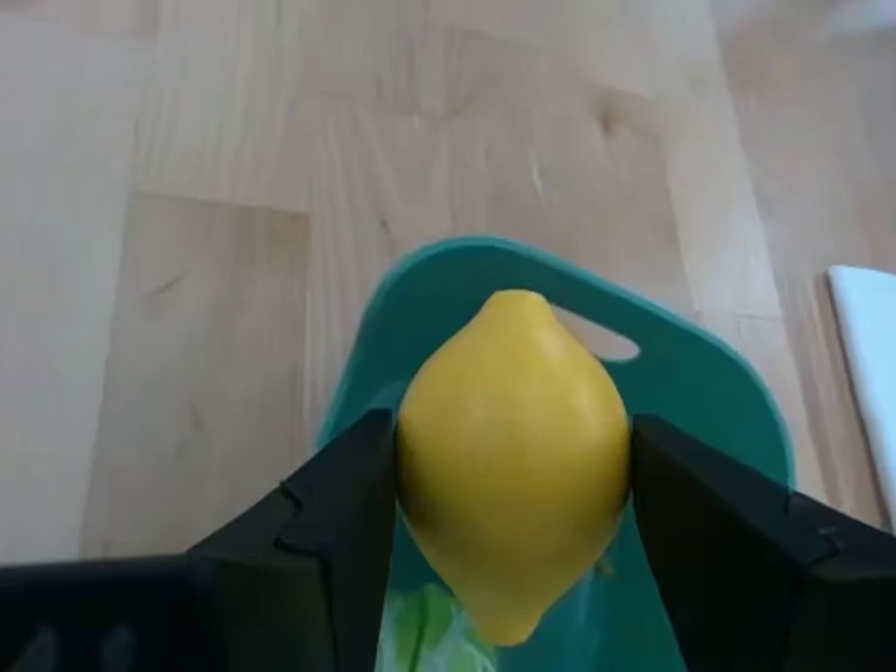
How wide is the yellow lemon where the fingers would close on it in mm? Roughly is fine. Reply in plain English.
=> The true width of the yellow lemon is 44 mm.
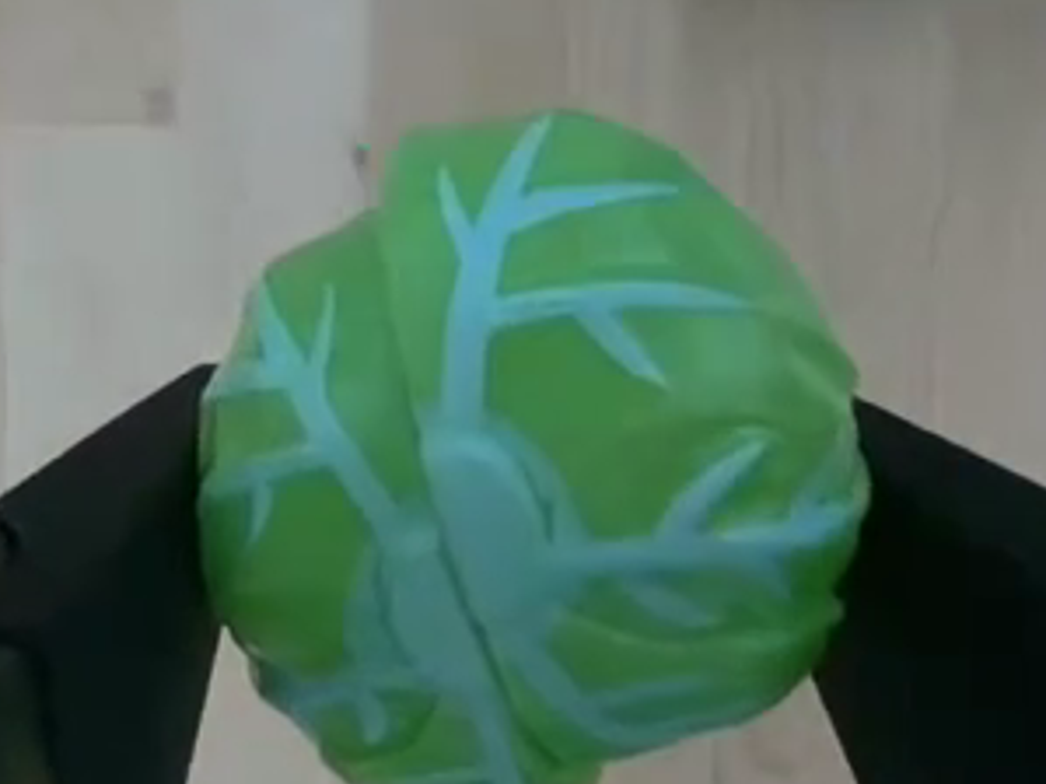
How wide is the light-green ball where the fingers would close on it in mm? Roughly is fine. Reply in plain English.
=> The true width of the light-green ball is 50 mm.
